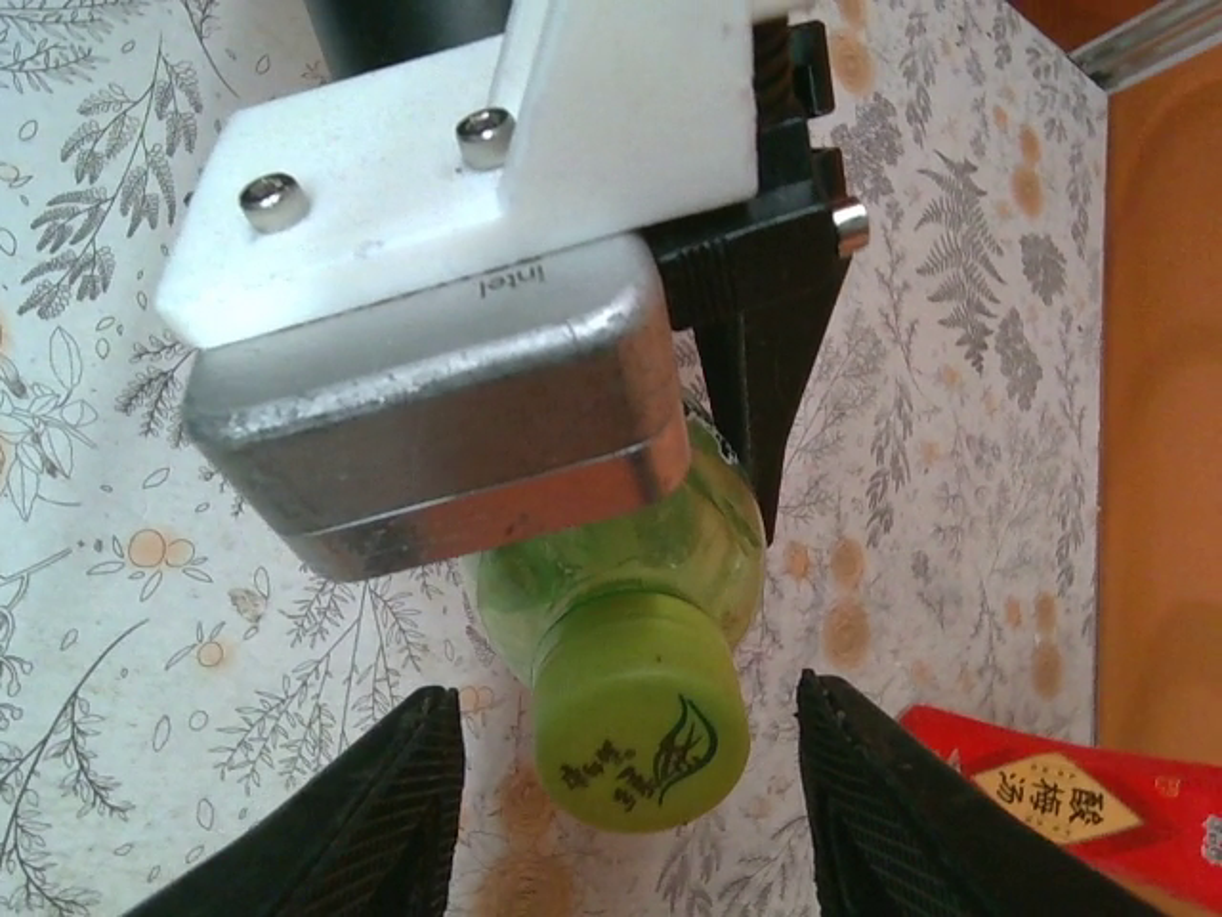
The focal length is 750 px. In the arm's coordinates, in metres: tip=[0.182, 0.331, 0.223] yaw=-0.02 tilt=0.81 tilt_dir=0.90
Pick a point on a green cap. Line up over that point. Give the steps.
Green cap: pixel (636, 736)
Going straight down, the gripper lands at: (615, 710)
Offset right in the image ~ 0.003 m
Offset up in the image ~ -0.004 m
Image right, in the arm's axes = (cos(yaw), sin(yaw)) = (cos(-0.02), sin(-0.02)) = (1.000, -0.020)
Image up, in the arm's axes = (-sin(yaw), cos(yaw)) = (0.020, 1.000)
Move = offset right * image right + offset up * image up = 0.003 * (1.000, -0.020) + (-0.004) * (0.020, 1.000) = (0.003, -0.004) m
New position = tip + move = (0.182, 0.331) + (0.003, -0.004) = (0.185, 0.327) m
Length of the move = sqrt(0.003**2 + (-0.004)**2) = 0.005 m
Lined up before moving (within 0.02 m)? 0.005 < 0.02, so yes
